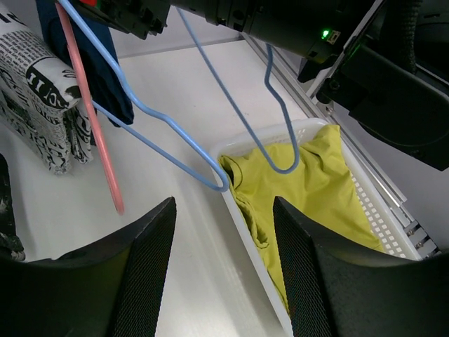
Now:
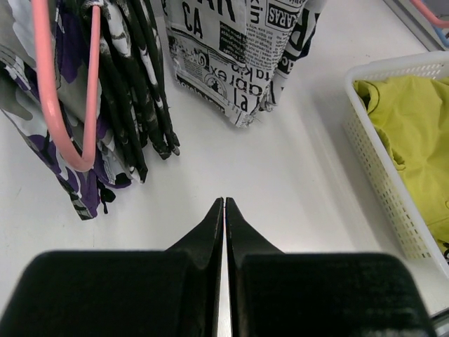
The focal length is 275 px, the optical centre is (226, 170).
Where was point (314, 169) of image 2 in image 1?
[192, 243]
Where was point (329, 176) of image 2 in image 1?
[208, 248]
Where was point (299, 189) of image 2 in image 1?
[177, 268]
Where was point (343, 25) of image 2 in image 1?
[223, 84]
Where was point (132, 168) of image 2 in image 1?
out of view
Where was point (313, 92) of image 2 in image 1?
[193, 156]
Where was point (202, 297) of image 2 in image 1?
on the gripper
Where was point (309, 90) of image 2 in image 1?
[188, 154]
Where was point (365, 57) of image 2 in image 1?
[244, 116]
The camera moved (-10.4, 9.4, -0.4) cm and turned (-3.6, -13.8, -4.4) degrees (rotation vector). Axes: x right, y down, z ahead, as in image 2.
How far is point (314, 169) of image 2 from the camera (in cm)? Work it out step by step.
Same point in image 1: (192, 243)
Lens distortion: small
Without the rotation = (192, 243) rotated by (3.6, 13.8, 4.4) degrees = (254, 224)
Disparity in x = 254 − 314 = -60 px
Pixels from centre = 254 − 226 = 28 px
Depth = (focal length × move right − pixels from centre × move ahead) ÷ disparity = (275 × (-10.4) − 28 × (-0.4)) ÷ (-60) = (-2860 − (-11.2)) ÷ (-60) = -2848.8 ÷ (-60) = 47.5 cm
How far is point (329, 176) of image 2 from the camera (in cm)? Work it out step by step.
Same point in image 1: (208, 248)
Lens distortion: small
Without the rotation = (208, 248) rotated by (3.6, 13.8, 4.4) degrees = (269, 231)
Disparity in x = 269 − 329 = -60 px
Pixels from centre = 269 − 226 = 43 px
Depth = (focal length × move right − pixels from centre × move ahead) ÷ disparity = (275 × (-10.4) − 43 × (-0.4)) ÷ (-60) = (-2860 − (-17.2)) ÷ (-60) = -2842.8 ÷ (-60) = 47.4 cm
